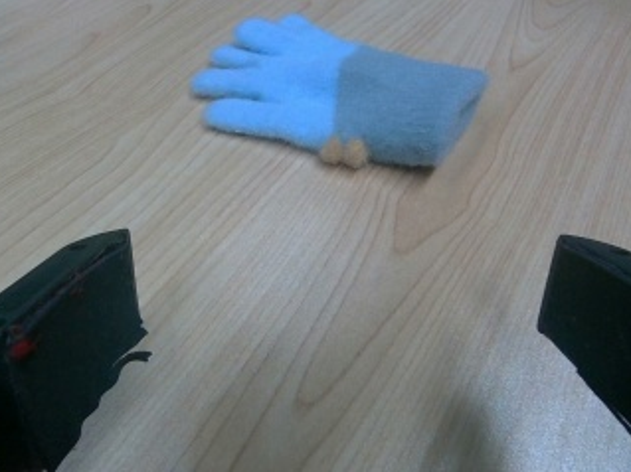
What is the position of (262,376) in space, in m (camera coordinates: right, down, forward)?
(-0.015, 0.039, 0.118)

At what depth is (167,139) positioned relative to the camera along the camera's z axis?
0.186 m

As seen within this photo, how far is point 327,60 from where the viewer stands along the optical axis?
193mm

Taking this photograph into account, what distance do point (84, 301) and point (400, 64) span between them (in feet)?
0.533

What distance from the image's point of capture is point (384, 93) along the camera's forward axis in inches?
6.76

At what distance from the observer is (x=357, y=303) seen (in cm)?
13.2

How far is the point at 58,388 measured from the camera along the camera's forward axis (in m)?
0.064

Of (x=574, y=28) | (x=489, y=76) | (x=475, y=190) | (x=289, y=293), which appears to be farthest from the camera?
(x=574, y=28)

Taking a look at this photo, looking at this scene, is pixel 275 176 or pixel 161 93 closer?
pixel 275 176

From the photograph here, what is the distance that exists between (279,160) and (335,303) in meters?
0.069

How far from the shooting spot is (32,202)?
0.164m

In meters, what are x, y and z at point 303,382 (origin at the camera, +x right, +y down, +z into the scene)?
(-0.003, 0.040, 0.117)

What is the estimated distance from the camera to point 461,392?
0.114 metres

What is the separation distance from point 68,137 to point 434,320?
174mm

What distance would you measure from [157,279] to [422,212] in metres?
0.094

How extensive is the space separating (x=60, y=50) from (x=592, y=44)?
29.0 centimetres

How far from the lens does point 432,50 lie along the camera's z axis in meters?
0.224

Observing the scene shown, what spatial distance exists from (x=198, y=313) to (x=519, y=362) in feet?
0.305

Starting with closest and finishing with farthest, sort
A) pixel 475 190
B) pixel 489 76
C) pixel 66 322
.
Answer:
pixel 66 322, pixel 475 190, pixel 489 76

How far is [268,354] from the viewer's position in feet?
0.400

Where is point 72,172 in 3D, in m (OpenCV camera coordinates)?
(-0.101, -0.026, 0.174)

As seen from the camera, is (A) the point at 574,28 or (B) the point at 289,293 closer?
(B) the point at 289,293

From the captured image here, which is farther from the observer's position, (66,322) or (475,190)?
(475,190)
